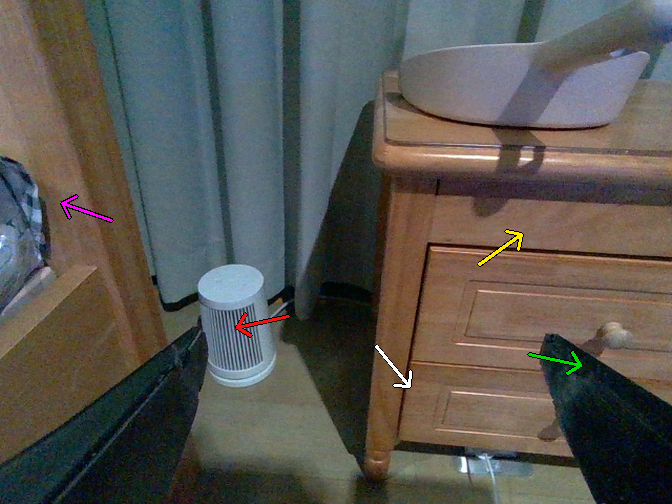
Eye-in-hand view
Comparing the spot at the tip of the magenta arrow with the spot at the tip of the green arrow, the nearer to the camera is the spot at the tip of the green arrow.
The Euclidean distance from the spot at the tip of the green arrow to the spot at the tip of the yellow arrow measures 31.1 centimeters.
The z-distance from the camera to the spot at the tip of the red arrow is 71.3 centimeters.
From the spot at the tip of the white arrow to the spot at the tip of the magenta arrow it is 39.2 centimeters.
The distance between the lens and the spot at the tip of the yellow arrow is 37.2 centimeters.
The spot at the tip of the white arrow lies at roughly 48.9 centimeters from the camera.
